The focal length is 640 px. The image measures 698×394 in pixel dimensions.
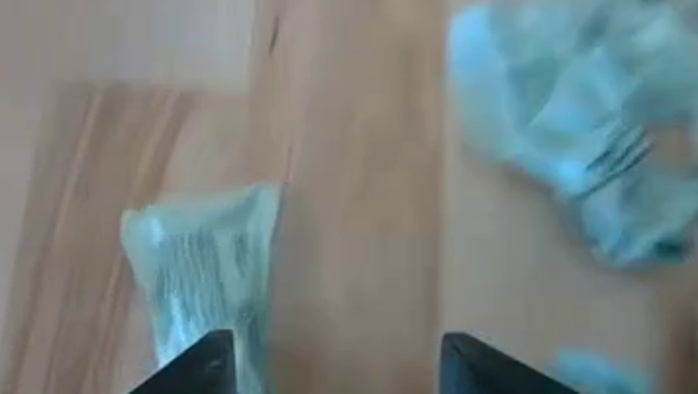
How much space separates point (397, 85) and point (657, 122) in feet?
0.19

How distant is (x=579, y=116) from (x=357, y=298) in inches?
2.32

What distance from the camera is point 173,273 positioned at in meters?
0.12

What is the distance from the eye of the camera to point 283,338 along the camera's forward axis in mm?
124

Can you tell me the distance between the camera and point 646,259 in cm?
13.2

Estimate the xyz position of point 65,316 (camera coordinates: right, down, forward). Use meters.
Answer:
(-0.056, 0.024, 0.119)

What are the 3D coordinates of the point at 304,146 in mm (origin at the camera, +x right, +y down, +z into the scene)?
(-10, -11, 137)

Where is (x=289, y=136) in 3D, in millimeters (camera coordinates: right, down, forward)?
(-13, -13, 137)

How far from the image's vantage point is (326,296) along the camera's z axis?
128 mm

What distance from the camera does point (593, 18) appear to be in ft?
0.49

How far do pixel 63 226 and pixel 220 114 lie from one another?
40mm

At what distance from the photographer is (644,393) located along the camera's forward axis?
0.12m

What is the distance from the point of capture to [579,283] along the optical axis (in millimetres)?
136

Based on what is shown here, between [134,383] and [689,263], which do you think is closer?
[134,383]

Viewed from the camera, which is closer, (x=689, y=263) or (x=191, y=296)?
(x=191, y=296)

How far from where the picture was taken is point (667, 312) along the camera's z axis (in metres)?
0.14

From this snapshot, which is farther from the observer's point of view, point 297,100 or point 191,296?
point 297,100

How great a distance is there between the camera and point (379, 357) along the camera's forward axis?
0.13 meters

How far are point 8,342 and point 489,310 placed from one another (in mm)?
96

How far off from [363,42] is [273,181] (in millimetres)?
38

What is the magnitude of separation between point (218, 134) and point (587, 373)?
87 mm
